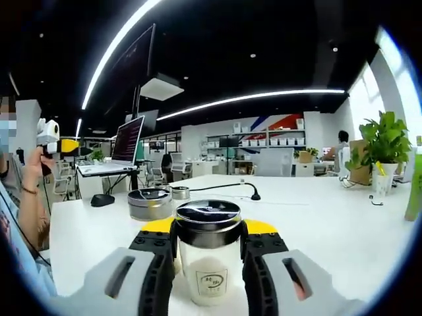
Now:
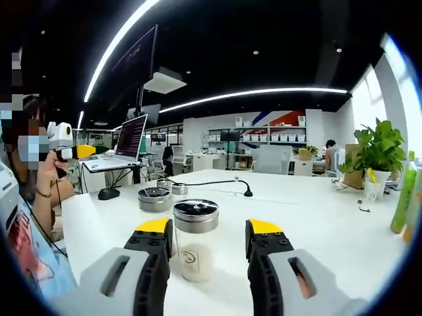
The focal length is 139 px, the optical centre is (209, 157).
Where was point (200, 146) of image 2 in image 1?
[198, 153]
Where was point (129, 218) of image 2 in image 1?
[124, 226]
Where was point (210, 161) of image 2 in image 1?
[210, 168]
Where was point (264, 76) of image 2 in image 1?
[262, 80]
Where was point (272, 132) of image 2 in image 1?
[271, 137]
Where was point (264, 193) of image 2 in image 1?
[272, 196]
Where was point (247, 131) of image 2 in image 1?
[246, 136]
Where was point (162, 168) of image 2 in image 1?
[161, 175]
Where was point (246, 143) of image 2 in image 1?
[245, 149]
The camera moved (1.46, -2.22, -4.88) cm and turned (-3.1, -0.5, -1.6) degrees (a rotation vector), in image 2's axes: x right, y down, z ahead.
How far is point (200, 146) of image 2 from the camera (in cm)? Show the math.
Match in image 1: (198, 153)
Lens distortion: small
With the camera's turn undone = (198, 153) rotated by (3.1, 0.5, 1.6) degrees = (199, 145)
Disparity in x = 199 - 200 = -1 px, too small to triangulate
Depth ≈ 553.7 cm
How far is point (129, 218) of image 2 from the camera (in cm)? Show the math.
Match in image 1: (124, 226)
Lens distortion: too large to triangulate
Depth ≈ 30.7 cm
